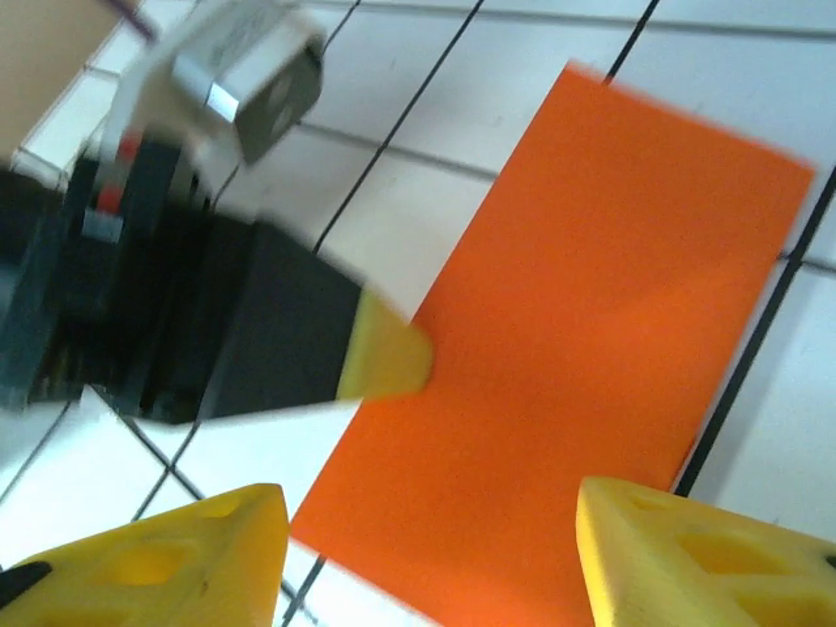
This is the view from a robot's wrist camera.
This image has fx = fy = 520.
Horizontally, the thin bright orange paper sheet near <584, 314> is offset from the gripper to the right.
